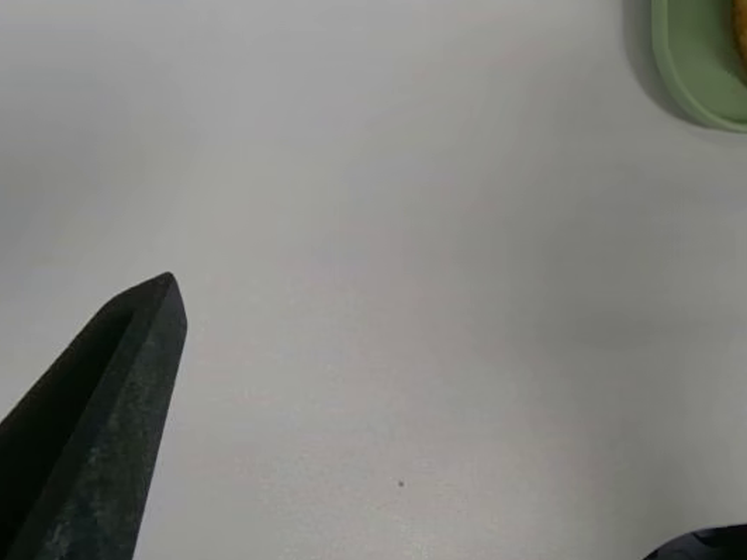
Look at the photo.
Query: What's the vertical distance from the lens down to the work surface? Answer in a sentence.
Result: The lens's height over the work surface is 29.1 centimeters.
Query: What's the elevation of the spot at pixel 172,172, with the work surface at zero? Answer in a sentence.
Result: The spot at pixel 172,172 is 0.0 centimeters above the work surface.
